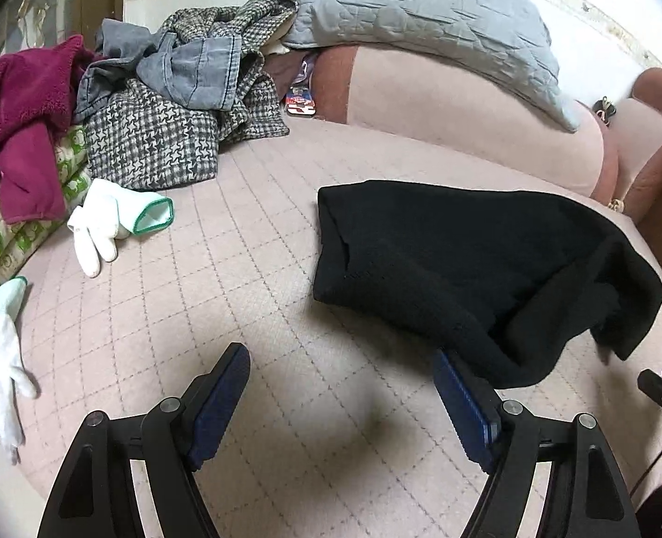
So how far away from us is the spot at 328,78 in this picture, in centimeters?
About 51.7 centimeters from the camera.
What is the distance between the camera and the pink bolster located at 460,113, in centimeters?
The pink bolster located at 460,113 sits about 48.0 centimeters away.
Check whether the distance from the camera to the spot at 237,155 exceeds 26 centimeters. Return a boolean.
True
In this image, is the spot at 234,194 over 20 centimeters away from the camera? Return a boolean.
True
